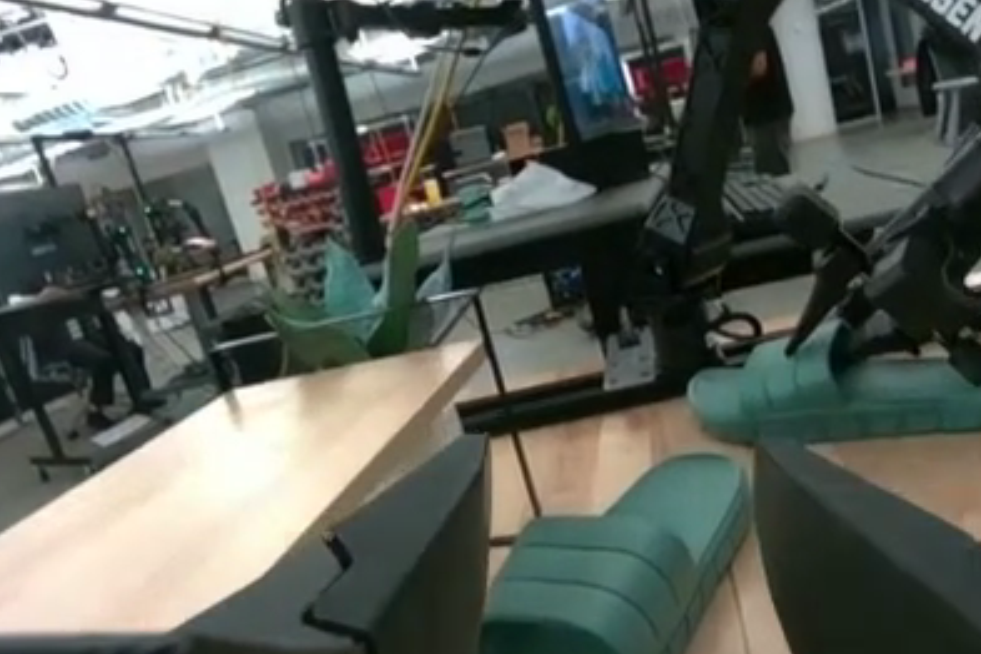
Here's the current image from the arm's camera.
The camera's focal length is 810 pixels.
To point straight at the teal slide at (x=612, y=610), the robot's hand shifts in its camera picture down.
The distance from the camera to the teal slide at (x=612, y=610) is 36.5 cm.
